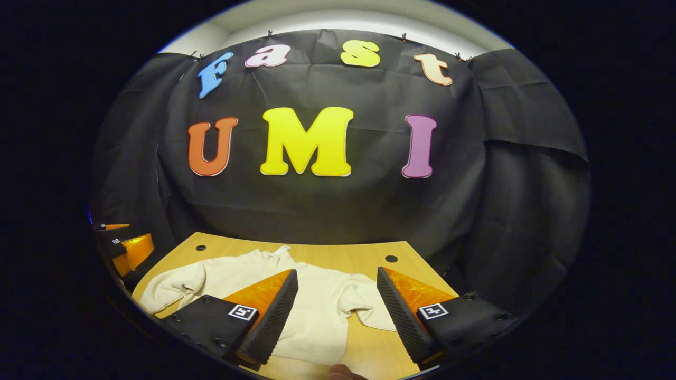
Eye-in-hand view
Along the camera's viewing axis, the point at (x=345, y=215) is 72 cm out.
Seen from the camera, the point at (x=406, y=181) lies at a depth of 71 cm.
The distance between the lens and the point at (x=359, y=295) is 41 cm.
Of the point at (x=252, y=263) and the point at (x=378, y=94), the more distant from the viewpoint is the point at (x=378, y=94).
From the lens, the point at (x=394, y=183) is about 71 cm away.
The point at (x=234, y=132) appears at a camera distance of 58 cm.
